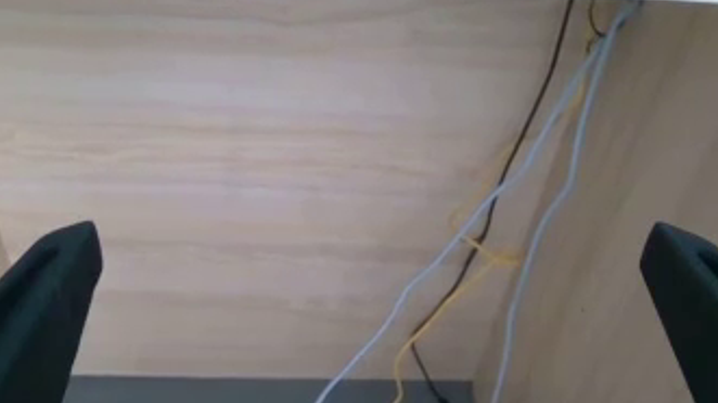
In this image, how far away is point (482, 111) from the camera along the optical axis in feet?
3.007

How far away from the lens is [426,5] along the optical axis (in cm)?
82.9

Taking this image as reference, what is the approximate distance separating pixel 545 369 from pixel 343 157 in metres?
0.382

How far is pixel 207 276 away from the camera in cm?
107.1

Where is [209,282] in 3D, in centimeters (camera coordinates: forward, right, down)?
(108.2, -22.2, 12.5)

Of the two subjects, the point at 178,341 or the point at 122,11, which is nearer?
the point at 122,11

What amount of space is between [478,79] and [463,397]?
0.592 m

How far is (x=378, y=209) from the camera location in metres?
1.009

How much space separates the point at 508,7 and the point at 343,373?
0.661 m

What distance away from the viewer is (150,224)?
3.282ft

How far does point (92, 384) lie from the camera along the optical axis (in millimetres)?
1190

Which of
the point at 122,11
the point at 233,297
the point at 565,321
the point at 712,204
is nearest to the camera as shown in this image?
the point at 712,204

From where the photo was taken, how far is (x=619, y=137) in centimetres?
80.6

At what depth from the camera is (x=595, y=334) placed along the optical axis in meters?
0.833

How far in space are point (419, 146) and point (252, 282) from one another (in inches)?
13.15

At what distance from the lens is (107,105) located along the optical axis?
2.881 feet

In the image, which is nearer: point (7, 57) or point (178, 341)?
point (7, 57)

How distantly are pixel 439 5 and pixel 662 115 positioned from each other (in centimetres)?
26.1

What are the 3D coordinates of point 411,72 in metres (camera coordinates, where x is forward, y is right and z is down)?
(0.878, 0.060, -0.144)

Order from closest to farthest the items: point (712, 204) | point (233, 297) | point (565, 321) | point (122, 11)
1. point (712, 204)
2. point (122, 11)
3. point (565, 321)
4. point (233, 297)

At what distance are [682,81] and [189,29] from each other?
50.2 centimetres

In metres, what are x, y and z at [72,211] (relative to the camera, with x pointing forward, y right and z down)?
(0.989, -0.389, 0.017)

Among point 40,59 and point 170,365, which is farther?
point 170,365
